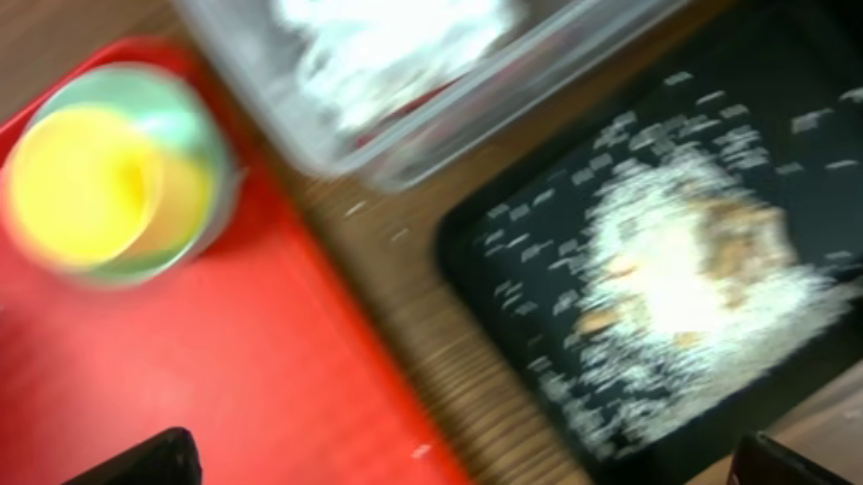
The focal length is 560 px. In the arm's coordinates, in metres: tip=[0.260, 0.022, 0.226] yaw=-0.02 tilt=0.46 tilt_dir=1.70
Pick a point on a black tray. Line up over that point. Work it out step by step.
Black tray: at (816, 40)
Spot straight below the gripper: (494, 325)
Offset right in the image ~ 0.182 m
Offset up in the image ~ 0.163 m
Image right, in the arm's axes = (cos(yaw), sin(yaw)) = (cos(-0.02), sin(-0.02)) = (1.000, -0.020)
Image up, in the arm's axes = (-sin(yaw), cos(yaw)) = (0.020, 1.000)
Move = offset right * image right + offset up * image up = 0.182 * (1.000, -0.020) + 0.163 * (0.020, 1.000) = (0.185, 0.159) m
Target = tip + move = (0.260, 0.022) + (0.185, 0.159) = (0.445, 0.181) m
Distance to move = sqrt(0.185**2 + 0.159**2) = 0.244 m
Lined up already (within 0.02 m)? 0.244 >= 0.02, so no
